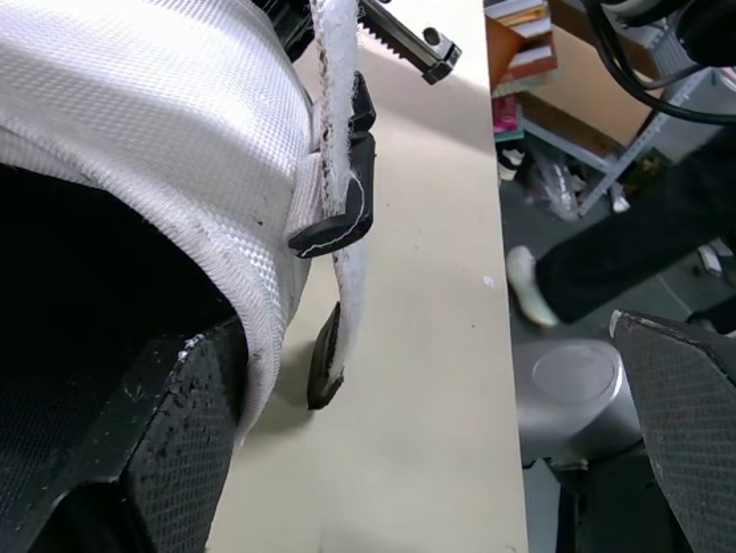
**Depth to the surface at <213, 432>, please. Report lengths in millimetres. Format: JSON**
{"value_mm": 78}

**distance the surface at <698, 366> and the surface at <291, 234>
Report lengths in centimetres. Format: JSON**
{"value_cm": 7}

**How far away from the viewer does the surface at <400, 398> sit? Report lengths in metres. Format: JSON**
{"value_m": 0.15}

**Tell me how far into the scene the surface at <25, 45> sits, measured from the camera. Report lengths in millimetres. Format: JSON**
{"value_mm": 82}

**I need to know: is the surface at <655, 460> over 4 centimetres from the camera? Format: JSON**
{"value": true}

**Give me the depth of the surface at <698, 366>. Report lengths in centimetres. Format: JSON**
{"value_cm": 7}

